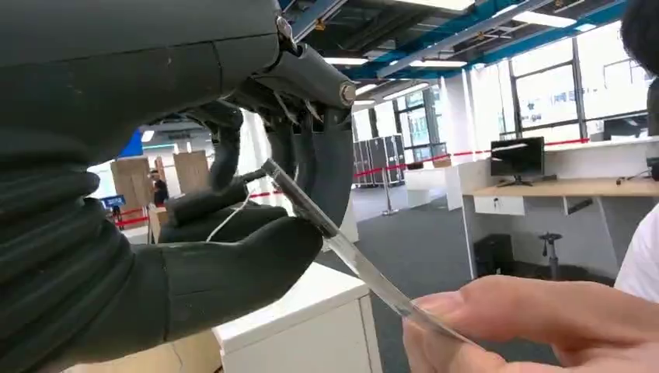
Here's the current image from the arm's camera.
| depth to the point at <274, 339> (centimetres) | 40.3 |
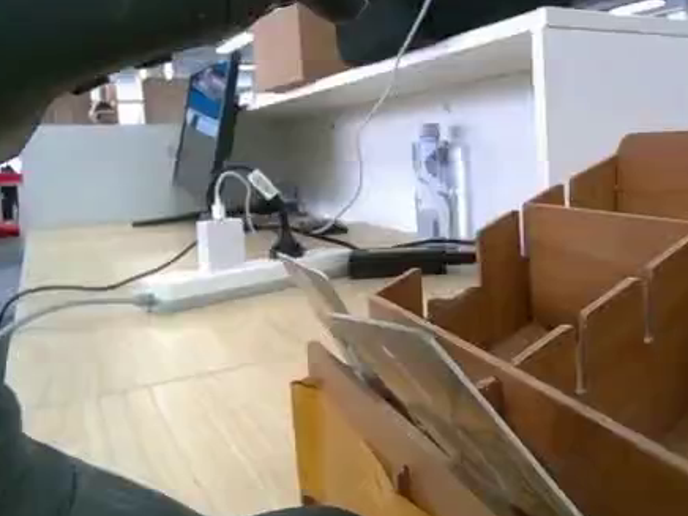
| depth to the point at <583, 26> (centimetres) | 55.6 |
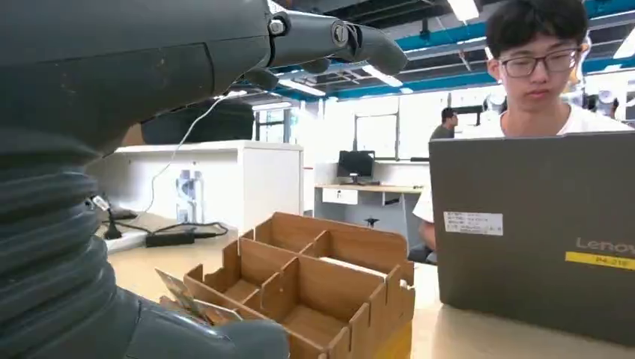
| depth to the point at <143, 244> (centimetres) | 78.2 |
